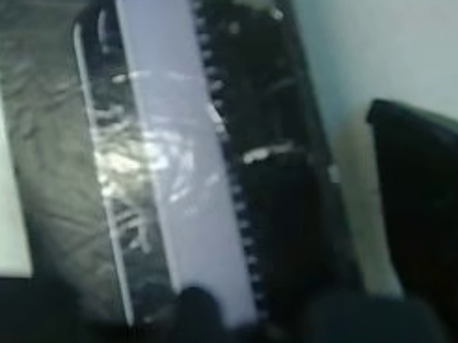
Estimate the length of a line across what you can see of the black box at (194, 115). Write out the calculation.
Real size: about 4.6 cm
Endpoints: (14, 161), (310, 86)
Size in the image = sqrt((310 - 14)^2 + (161 - 86)^2) = 305 px
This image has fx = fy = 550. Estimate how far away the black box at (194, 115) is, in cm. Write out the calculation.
Depth = focal length * real size / size in the image = 550 * 4.6 / 305 = 8.3 cm
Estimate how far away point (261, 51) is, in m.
0.08
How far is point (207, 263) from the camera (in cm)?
8.1
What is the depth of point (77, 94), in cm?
8.5
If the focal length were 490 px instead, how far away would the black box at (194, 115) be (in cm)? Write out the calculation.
Depth = focal length * real size / size in the image = 490 * 4.6 / 305 = 7.4 cm
